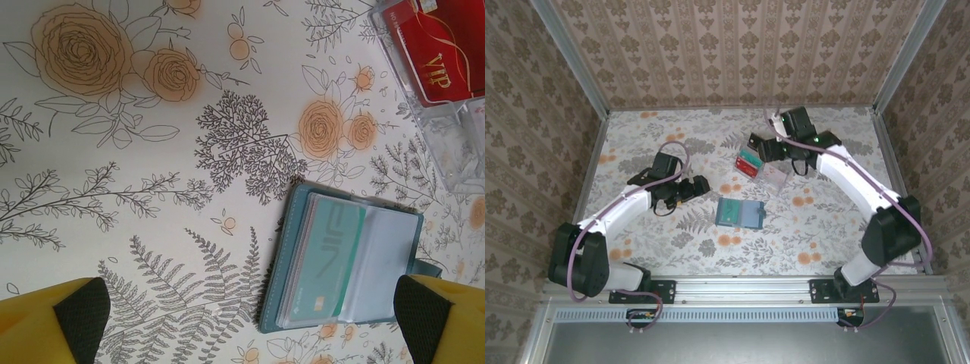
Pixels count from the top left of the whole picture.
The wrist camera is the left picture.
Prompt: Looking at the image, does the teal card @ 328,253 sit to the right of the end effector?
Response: yes

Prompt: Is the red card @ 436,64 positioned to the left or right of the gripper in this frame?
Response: right

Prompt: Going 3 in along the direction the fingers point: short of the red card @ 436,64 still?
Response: yes

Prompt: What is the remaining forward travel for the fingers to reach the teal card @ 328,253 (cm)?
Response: 10.0 cm

